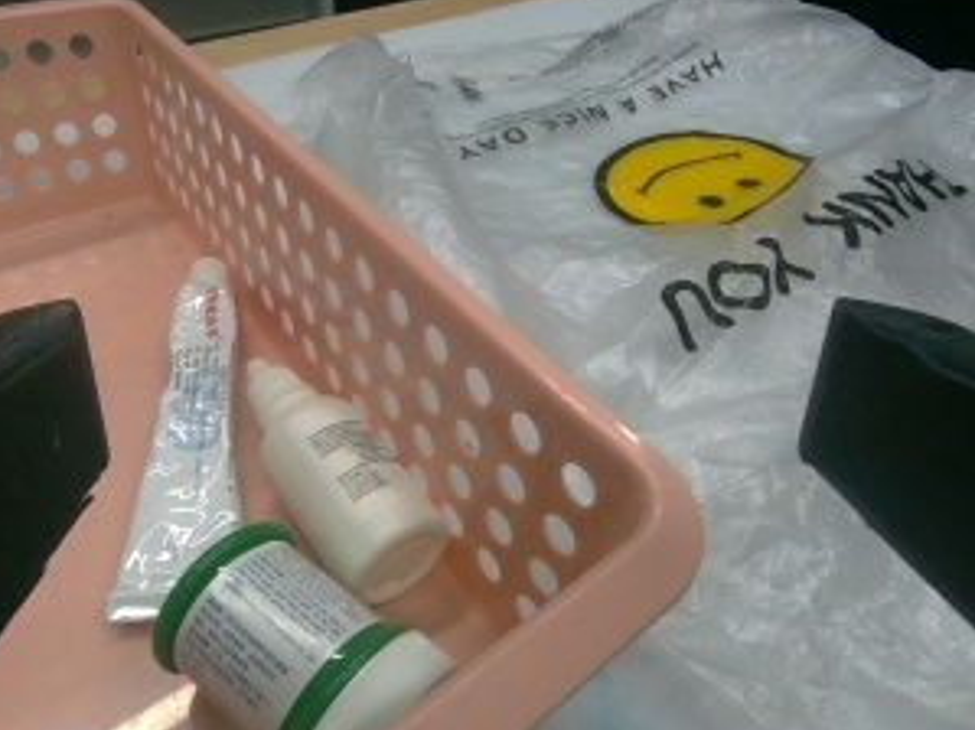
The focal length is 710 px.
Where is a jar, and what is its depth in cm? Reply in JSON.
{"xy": [288, 646], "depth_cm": 13.6}
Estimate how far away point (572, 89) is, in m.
0.42
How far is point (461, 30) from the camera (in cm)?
49.0
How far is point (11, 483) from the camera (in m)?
0.07
